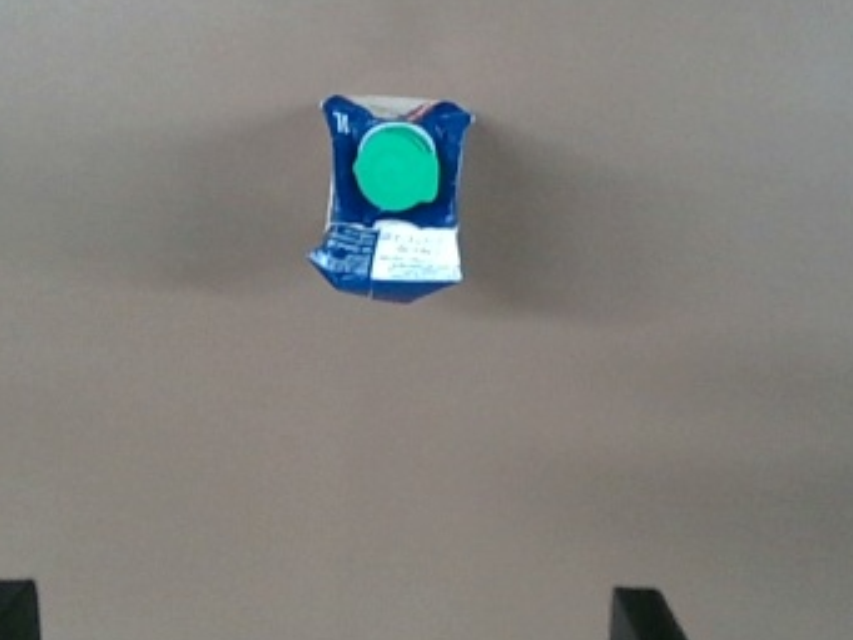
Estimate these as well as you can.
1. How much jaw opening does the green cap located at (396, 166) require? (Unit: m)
0.03 m
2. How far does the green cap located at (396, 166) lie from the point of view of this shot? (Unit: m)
0.37 m
